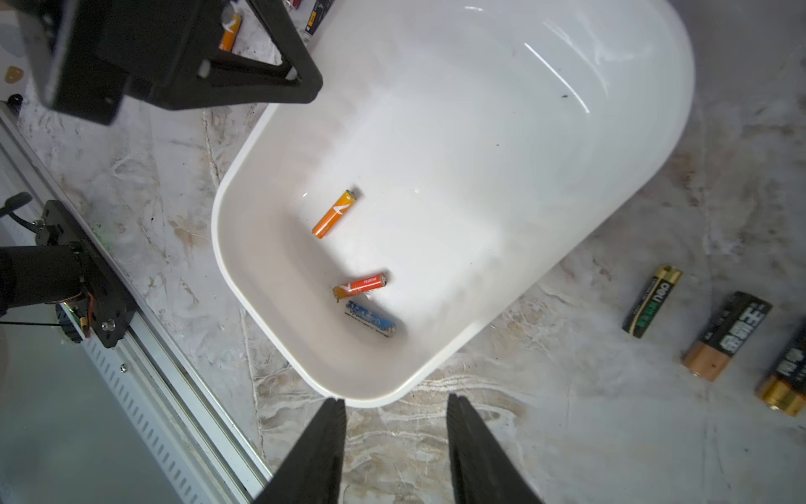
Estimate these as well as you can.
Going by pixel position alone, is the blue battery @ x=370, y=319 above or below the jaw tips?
Above.
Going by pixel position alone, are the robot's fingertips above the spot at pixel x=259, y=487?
Yes.
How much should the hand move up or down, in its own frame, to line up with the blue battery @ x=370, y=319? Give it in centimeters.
Down 5.7 cm.
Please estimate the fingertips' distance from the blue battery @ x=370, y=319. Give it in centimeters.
Around 12.9 cm.
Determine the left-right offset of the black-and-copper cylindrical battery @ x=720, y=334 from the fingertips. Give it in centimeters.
Right 17.6 cm.
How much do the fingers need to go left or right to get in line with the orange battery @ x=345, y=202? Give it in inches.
Left 1.7 in.
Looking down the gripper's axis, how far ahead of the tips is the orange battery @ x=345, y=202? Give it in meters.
Around 0.150 m.
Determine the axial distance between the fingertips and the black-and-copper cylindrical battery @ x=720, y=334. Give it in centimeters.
Around 5.8 cm.
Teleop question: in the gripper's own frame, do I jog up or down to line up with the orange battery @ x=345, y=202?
Up.
